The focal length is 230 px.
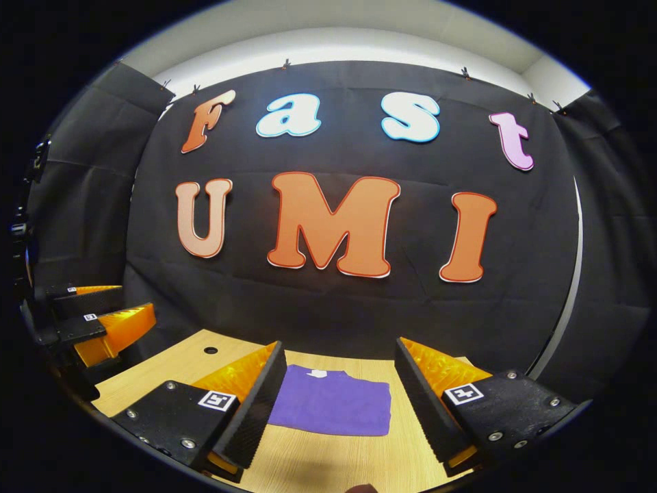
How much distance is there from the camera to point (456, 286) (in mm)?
583

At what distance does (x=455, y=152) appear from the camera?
0.514 m

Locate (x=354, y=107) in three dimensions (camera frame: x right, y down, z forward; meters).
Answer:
(0.077, -0.481, 0.543)

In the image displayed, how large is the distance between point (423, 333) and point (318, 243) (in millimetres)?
484

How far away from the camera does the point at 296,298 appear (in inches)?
25.66

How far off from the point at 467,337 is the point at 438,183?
2.009 ft

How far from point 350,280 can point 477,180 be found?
514 millimetres

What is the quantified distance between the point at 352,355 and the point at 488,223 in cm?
67.7

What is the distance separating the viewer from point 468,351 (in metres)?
0.626

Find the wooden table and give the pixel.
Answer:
(330, 465)

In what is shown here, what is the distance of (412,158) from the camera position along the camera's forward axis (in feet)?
1.757

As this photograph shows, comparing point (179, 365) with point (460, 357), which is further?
point (460, 357)

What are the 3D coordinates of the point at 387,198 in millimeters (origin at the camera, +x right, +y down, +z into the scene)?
(154, -143, 552)

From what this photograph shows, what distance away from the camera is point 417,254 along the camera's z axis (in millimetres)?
576

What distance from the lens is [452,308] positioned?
59.9 cm

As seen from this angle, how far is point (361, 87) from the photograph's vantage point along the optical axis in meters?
0.531

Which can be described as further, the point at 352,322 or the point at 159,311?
the point at 159,311

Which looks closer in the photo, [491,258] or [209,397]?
[209,397]

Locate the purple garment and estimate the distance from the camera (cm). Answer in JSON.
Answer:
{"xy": [330, 409], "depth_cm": 39.4}
